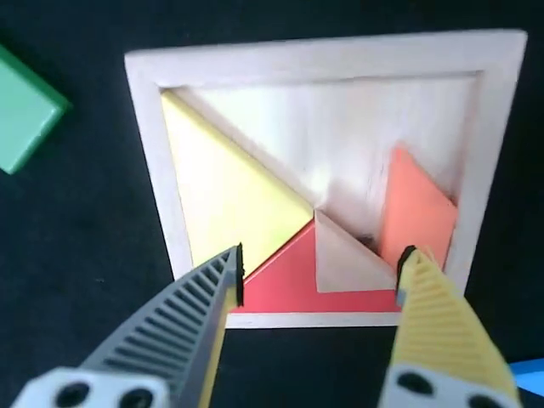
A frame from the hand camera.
Q1. Estimate the camera's range to the red triangle near column 285, row 285.
A1. About 17.3 cm.

Q2. I'd like the distance from the camera to pixel column 509, row 195.
A2. The depth is 15.8 cm.

Q3. Which has more distance from the camera: the square wooden tray near column 323, row 58 or pixel column 280, row 319?
A3. My answer is pixel column 280, row 319.

Q4. What depth would a depth sensor at the camera report for the orange triangle near column 416, row 212?
A4. Maybe 15.6 cm.

Q5. Could you tell me how far apart the yellow triangle near column 225, row 195 and the small wood-coloured triangle near column 344, row 259 really are?
A5. Best guess: 5.8 cm.

Q6. What is the distance between the camera and the yellow triangle near column 225, row 195?
A6. I'd say 15.8 cm.

Q7. The small wood-coloured triangle near column 344, row 259 is how far from the camera?
A7. Somewhere near 16.6 cm.

